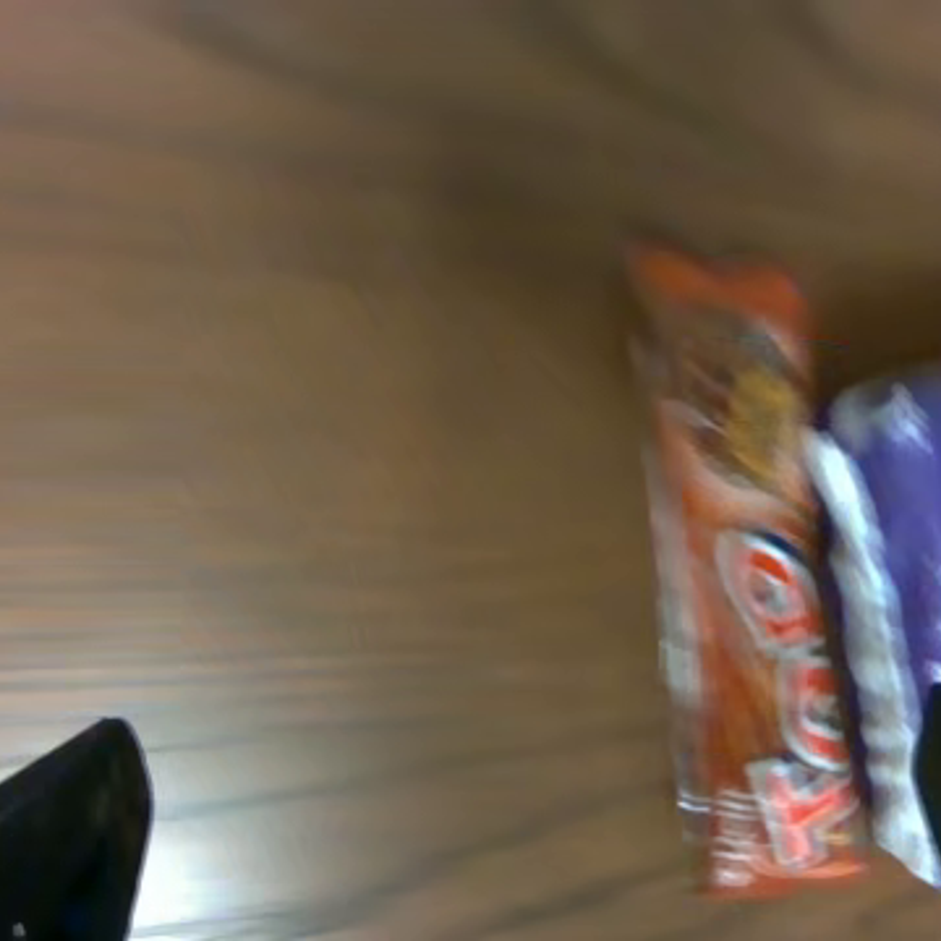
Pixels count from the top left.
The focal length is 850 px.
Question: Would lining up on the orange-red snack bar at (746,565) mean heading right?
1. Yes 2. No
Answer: 1

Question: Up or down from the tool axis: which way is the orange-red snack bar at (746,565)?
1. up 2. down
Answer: 2

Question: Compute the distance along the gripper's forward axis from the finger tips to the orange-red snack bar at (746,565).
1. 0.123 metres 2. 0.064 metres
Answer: 1

